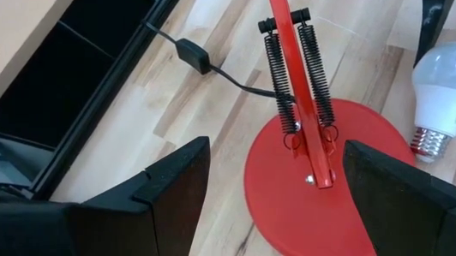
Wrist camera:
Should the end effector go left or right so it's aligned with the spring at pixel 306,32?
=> Confirmed: right.
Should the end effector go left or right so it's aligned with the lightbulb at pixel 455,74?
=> Confirmed: right.
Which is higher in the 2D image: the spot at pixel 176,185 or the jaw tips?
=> The jaw tips are higher in the 2D image.
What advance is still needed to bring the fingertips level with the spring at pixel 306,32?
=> About 0.075 metres, forward only.
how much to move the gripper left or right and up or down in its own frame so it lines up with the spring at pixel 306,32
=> Shift 0.023 metres to the right and 0.039 metres up.
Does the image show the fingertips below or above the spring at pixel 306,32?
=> The fingertips appear below the spring at pixel 306,32 in the image.
